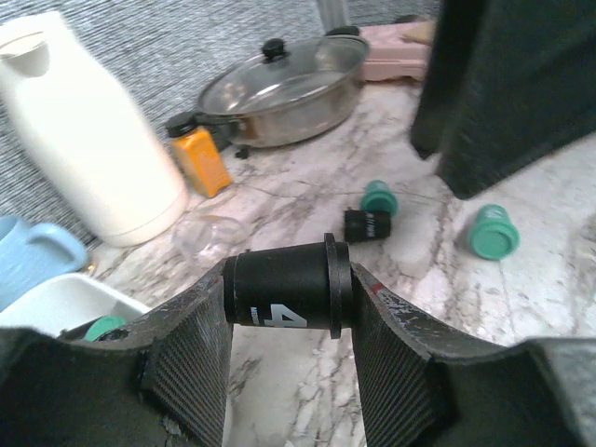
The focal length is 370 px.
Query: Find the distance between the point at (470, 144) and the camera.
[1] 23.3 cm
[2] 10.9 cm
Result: [2] 10.9 cm
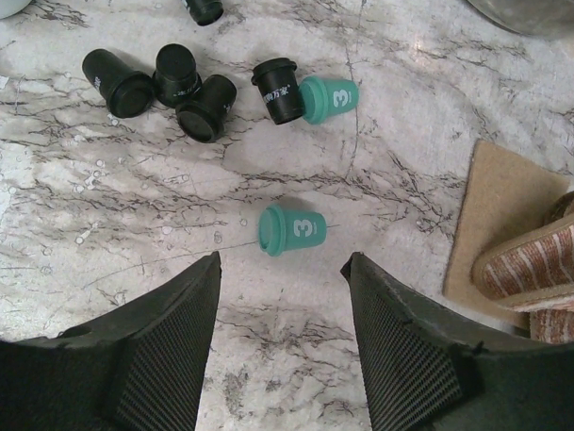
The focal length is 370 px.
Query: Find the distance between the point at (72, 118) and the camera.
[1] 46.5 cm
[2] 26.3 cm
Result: [2] 26.3 cm
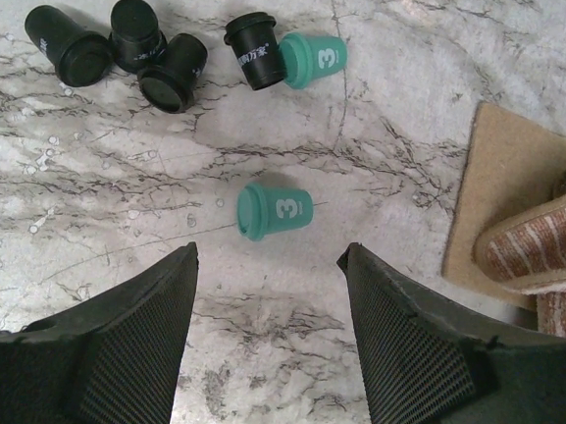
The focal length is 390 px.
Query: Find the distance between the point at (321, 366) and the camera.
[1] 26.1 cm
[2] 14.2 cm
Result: [1] 26.1 cm
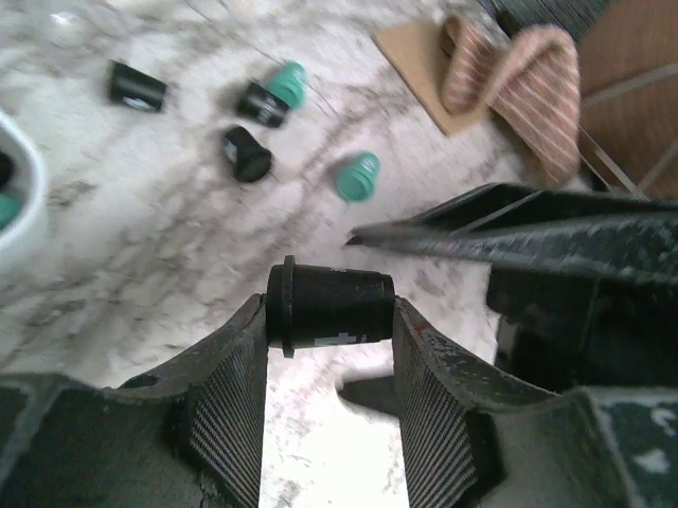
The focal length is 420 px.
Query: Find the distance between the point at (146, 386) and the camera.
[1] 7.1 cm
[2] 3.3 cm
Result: [1] 7.1 cm
